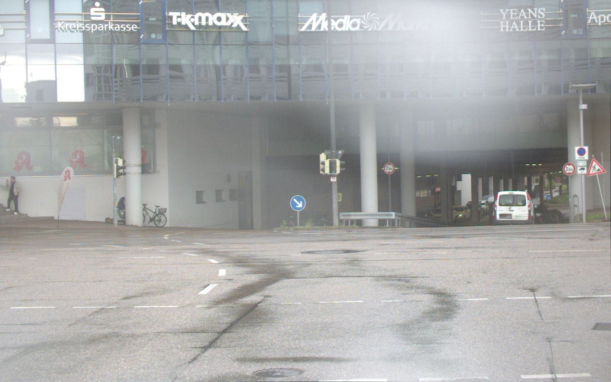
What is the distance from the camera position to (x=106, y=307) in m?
12.5

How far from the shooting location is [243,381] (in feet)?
24.4

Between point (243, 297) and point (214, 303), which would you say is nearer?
point (214, 303)

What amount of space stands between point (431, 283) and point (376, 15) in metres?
36.1

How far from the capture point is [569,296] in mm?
12551

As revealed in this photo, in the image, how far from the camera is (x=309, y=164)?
71912 mm

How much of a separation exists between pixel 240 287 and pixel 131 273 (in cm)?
298

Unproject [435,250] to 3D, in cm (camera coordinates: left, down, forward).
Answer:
(-266, 125, 2195)

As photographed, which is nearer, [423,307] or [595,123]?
[423,307]

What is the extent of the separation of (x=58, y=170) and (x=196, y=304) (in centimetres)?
4046

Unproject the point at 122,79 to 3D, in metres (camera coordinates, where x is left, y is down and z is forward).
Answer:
(7.79, -4.59, 46.96)

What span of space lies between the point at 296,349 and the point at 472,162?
205 ft

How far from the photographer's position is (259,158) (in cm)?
6293

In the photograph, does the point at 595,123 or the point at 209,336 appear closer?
the point at 209,336

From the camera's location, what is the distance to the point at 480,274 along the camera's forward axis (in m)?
15.8

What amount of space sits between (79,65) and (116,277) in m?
31.6

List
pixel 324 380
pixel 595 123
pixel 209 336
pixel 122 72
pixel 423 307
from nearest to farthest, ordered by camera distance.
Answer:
pixel 324 380 → pixel 209 336 → pixel 423 307 → pixel 122 72 → pixel 595 123

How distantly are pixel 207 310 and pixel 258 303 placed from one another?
646mm

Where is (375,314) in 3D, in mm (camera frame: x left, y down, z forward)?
(-735, 1290, 11176)

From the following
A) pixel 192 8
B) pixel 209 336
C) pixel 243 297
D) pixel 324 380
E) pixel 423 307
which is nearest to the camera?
pixel 324 380

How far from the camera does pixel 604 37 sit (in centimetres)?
4958

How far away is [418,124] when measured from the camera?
60051 mm

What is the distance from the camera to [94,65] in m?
46.7
